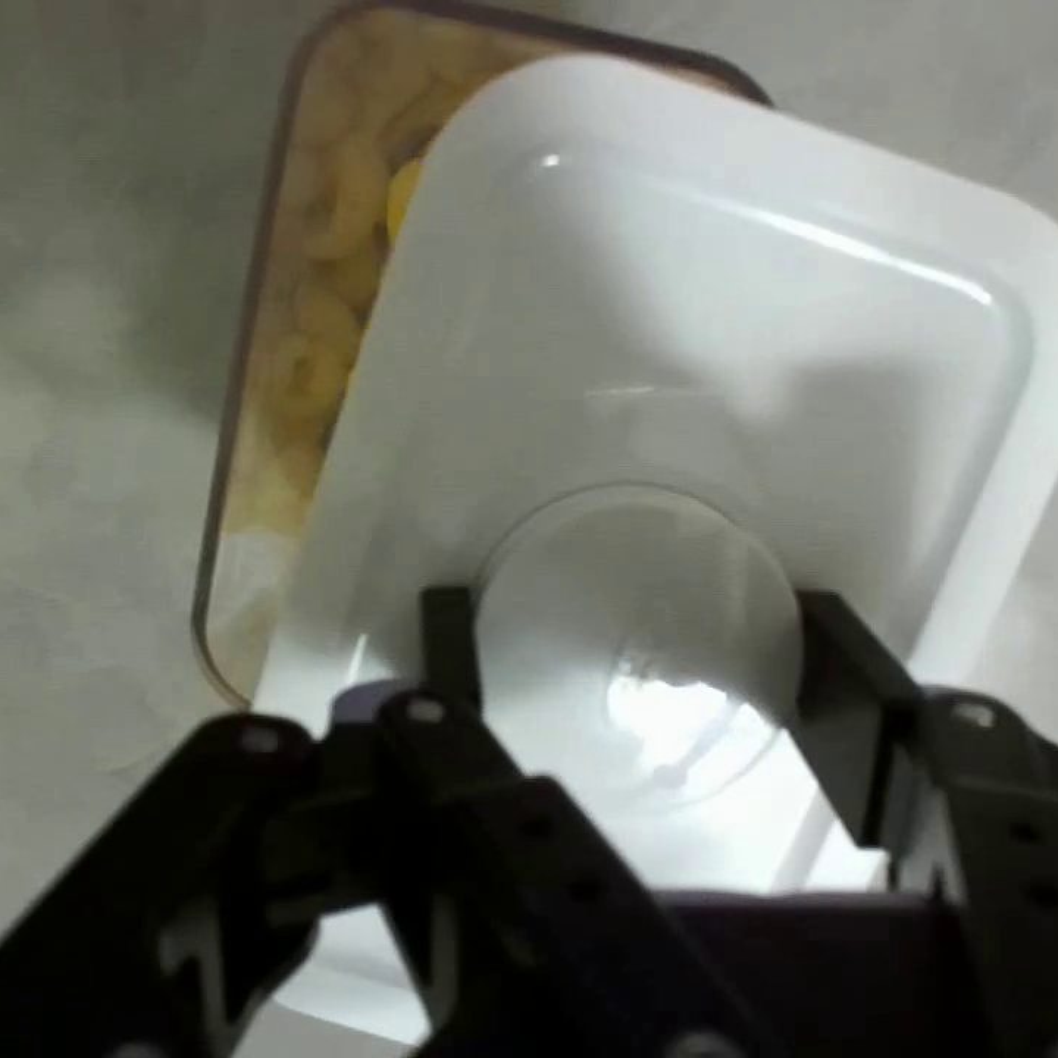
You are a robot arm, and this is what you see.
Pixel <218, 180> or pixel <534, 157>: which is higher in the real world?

pixel <534, 157>

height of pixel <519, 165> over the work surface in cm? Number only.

21.7

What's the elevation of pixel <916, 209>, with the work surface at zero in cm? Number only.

21.1

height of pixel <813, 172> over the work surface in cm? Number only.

21.4

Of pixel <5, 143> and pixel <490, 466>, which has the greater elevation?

pixel <490, 466>

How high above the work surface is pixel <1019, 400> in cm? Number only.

20.7

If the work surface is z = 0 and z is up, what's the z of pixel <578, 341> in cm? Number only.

21.3

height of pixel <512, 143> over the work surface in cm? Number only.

21.7

